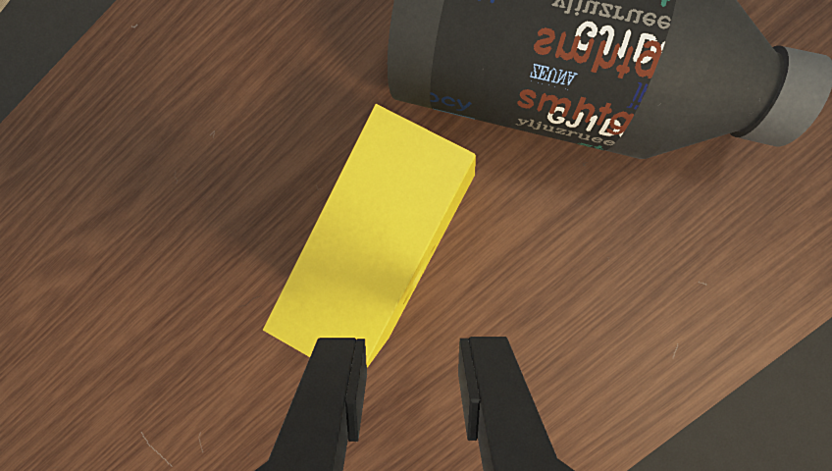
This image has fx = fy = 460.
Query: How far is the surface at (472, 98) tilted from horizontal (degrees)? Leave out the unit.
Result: 65
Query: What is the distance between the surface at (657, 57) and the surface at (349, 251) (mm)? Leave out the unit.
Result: 106
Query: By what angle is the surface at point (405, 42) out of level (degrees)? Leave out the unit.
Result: 37
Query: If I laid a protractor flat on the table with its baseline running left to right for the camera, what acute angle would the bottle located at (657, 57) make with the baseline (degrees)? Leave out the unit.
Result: 15
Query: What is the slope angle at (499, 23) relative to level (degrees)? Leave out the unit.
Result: 16
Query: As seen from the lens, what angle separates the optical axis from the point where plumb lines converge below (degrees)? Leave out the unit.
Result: 7
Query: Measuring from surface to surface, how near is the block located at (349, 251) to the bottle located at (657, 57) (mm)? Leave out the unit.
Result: 9
